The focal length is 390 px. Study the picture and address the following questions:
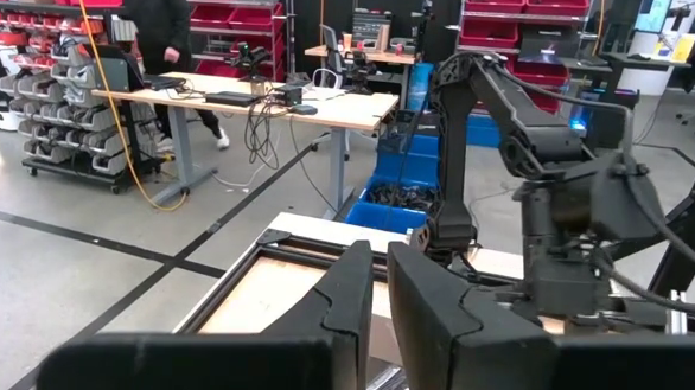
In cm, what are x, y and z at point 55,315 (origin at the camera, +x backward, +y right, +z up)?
(-180.7, -139.6, -57.8)

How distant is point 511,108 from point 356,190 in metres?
2.62

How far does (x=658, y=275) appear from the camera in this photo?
24.36 inches

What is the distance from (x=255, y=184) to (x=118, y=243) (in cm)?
111.9

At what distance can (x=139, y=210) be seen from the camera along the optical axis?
273.2 centimetres

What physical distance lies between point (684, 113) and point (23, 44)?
6.73m

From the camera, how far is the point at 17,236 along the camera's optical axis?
2.37 meters

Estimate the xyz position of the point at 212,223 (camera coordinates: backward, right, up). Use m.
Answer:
(-2.605, -0.916, -0.194)

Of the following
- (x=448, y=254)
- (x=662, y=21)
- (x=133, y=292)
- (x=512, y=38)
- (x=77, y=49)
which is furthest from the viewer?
(x=512, y=38)

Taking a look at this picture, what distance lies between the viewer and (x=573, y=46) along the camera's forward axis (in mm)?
3794

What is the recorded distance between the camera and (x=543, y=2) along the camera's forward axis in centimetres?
389.5

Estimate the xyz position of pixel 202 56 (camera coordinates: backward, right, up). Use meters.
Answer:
(-5.238, -1.996, 1.908)

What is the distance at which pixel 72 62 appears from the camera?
97.37 inches

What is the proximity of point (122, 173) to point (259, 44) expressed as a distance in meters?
2.95

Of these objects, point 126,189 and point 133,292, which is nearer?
point 133,292

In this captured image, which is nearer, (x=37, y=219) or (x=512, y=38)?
(x=37, y=219)

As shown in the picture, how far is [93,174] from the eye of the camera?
2.90 m

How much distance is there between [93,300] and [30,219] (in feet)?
3.67

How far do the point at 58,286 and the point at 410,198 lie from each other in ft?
6.89

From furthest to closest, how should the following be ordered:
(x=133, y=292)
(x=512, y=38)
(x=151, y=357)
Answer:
1. (x=512, y=38)
2. (x=133, y=292)
3. (x=151, y=357)

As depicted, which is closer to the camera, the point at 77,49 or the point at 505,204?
the point at 77,49

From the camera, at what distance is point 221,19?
17.224 feet

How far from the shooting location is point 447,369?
0.06m
